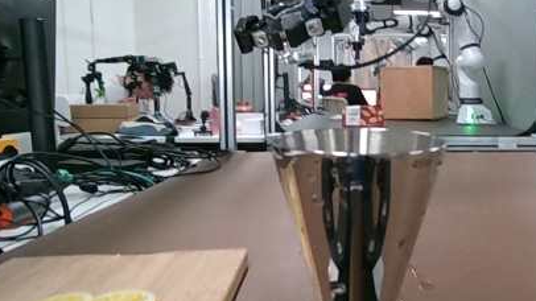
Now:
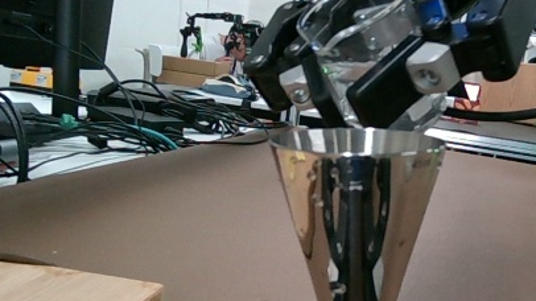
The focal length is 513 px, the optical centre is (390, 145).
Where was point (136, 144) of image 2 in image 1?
[121, 185]
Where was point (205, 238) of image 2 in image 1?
[236, 231]
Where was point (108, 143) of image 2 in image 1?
[99, 188]
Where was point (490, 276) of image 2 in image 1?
[427, 222]
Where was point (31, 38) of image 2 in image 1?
[7, 110]
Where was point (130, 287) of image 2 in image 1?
[229, 252]
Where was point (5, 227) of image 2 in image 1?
[102, 246]
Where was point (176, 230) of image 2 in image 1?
[213, 230]
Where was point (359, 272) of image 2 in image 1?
moved
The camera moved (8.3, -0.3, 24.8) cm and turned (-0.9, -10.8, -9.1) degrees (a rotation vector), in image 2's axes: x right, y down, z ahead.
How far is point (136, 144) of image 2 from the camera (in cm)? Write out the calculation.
In image 1: (121, 185)
Lens distortion: small
Without the rotation = (121, 185) rotated by (0.9, 10.8, 9.1) degrees = (232, 142)
Shift in x = 232 - 136 = 96 px
Pixels from centre = 232 - 390 = -158 px
Depth = (focal length × move right - pixels from centre × move ahead) / shift = (513 × 8.3 - (-158) × 24.8) / 96 = (4257.9 - (-3918.4)) / 96 = 8176.3 / 96 = 85.2 cm
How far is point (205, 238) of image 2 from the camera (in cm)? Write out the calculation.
In image 1: (236, 231)
Lens distortion: small
Without the rotation = (236, 231) rotated by (0.9, 10.8, 9.1) degrees = (326, 203)
Shift in x = 326 - 205 = 121 px
Pixels from centre = 326 - 390 = -64 px
Depth = (focal length × move right - pixels from centre × move ahead) / shift = (513 × 8.3 - (-64) × 24.8) / 121 = (4257.9 - (-1587.2)) / 121 = 5845.1 / 121 = 48.3 cm
